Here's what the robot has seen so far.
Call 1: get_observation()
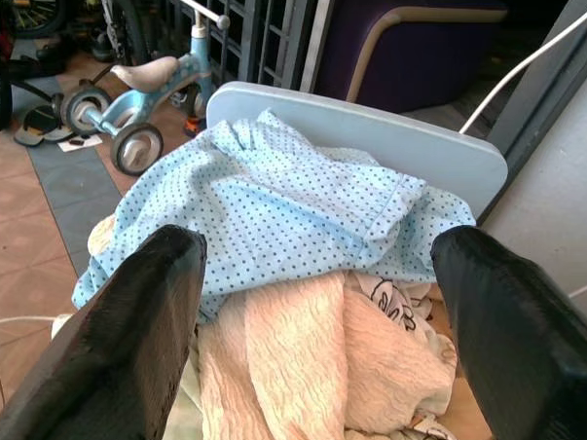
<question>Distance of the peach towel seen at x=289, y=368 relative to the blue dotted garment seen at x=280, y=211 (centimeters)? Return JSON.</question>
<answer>{"value_cm": 10.4}</answer>
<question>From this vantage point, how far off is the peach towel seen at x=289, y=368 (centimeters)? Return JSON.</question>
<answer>{"value_cm": 22.4}</answer>
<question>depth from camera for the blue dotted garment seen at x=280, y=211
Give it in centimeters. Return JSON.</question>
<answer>{"value_cm": 27.5}</answer>
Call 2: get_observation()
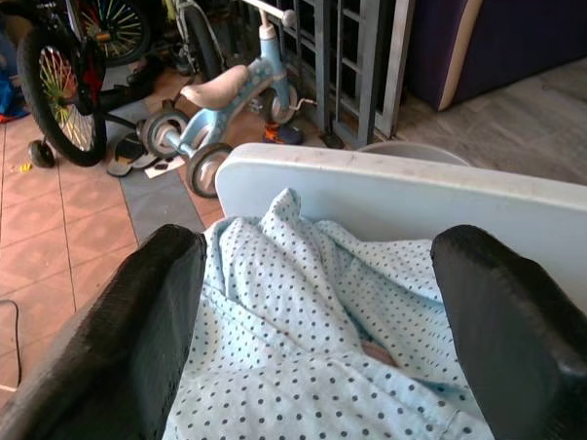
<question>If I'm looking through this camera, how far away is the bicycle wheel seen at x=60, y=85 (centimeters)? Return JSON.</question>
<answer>{"value_cm": 119.5}</answer>
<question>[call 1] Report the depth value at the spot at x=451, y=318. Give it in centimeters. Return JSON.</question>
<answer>{"value_cm": 9.7}</answer>
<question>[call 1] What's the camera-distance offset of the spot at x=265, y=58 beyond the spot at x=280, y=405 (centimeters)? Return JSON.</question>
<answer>{"value_cm": 104.6}</answer>
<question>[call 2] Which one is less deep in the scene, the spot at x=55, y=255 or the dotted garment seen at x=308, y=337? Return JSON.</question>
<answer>{"value": "dotted garment seen at x=308, y=337"}</answer>
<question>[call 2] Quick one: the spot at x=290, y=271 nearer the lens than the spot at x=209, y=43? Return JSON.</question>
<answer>{"value": true}</answer>
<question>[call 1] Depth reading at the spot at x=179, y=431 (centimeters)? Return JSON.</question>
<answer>{"value_cm": 20.0}</answer>
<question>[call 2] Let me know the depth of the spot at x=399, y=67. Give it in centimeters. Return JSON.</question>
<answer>{"value_cm": 105.3}</answer>
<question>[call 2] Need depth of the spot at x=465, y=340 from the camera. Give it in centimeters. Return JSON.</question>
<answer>{"value_cm": 8.9}</answer>
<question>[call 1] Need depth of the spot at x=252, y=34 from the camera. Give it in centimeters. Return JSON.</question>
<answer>{"value_cm": 121.3}</answer>
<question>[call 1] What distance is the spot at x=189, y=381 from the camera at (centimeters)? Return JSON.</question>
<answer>{"value_cm": 21.8}</answer>
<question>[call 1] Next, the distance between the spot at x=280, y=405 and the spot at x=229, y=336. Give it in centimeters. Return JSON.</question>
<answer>{"value_cm": 5.4}</answer>
